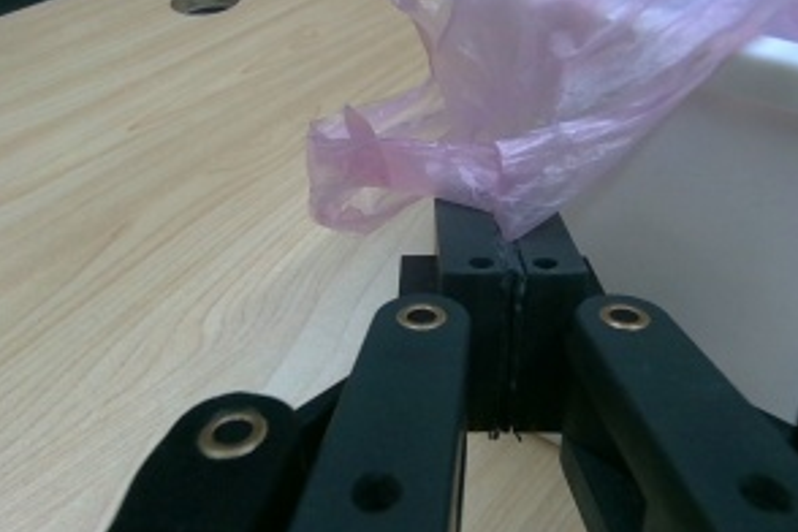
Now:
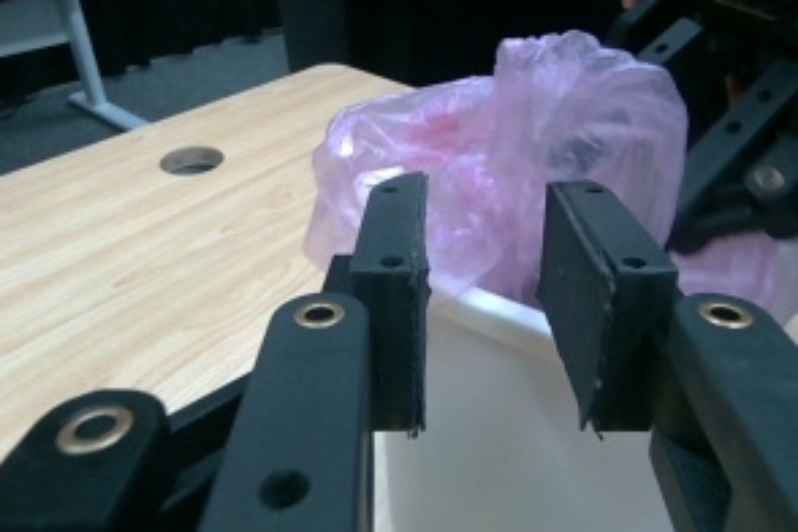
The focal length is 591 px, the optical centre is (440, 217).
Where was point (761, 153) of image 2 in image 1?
moved
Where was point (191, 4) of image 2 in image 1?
out of view
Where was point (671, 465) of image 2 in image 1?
on the gripper
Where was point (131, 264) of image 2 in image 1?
[146, 107]
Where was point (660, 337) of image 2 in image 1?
on the gripper
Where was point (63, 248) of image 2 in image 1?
[71, 91]
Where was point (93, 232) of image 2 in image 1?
[102, 74]
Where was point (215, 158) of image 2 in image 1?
out of view
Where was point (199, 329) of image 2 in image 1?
[224, 174]
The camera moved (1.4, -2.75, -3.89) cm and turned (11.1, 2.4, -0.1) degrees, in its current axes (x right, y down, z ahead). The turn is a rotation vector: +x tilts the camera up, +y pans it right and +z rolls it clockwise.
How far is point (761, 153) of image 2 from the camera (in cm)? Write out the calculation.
In image 1: it moved, so can't triangulate
Depth ≈ 13.7 cm
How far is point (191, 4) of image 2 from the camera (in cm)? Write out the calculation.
In image 1: out of view, so can't triangulate
Depth ≈ 246.2 cm
